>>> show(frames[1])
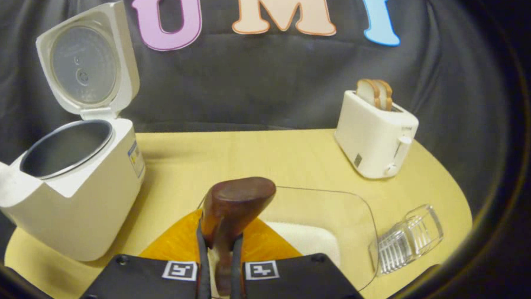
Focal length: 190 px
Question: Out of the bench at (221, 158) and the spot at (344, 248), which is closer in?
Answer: The spot at (344, 248)

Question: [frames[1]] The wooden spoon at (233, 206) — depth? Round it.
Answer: 3 inches

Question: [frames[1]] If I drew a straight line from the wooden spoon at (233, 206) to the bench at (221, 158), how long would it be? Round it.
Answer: 15 inches

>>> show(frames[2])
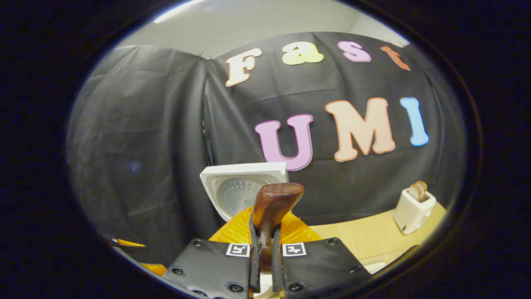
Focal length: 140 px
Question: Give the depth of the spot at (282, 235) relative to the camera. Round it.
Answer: 3 inches

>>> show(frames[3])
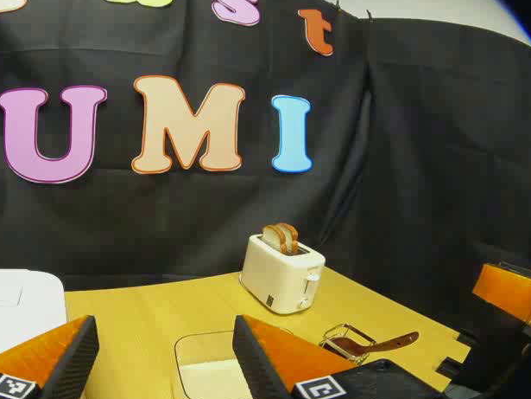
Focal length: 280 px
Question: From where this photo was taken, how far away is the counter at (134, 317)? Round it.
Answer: 19 inches

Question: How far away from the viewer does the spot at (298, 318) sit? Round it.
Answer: 23 inches

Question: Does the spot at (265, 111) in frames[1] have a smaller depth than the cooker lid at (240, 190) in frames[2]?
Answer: No

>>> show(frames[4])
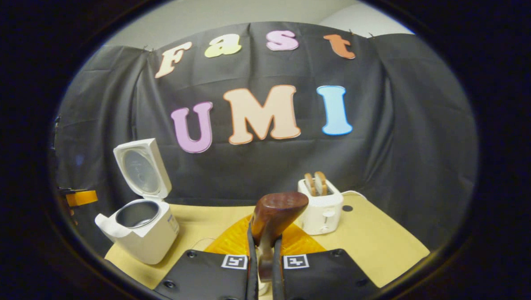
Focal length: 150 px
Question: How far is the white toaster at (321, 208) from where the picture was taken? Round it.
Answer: 4 inches

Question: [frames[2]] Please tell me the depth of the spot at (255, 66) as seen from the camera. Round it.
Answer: 26 inches

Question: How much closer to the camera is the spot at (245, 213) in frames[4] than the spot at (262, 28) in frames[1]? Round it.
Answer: 13 inches

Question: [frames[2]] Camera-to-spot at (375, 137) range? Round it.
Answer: 18 inches

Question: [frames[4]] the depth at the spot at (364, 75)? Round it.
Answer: 7 inches

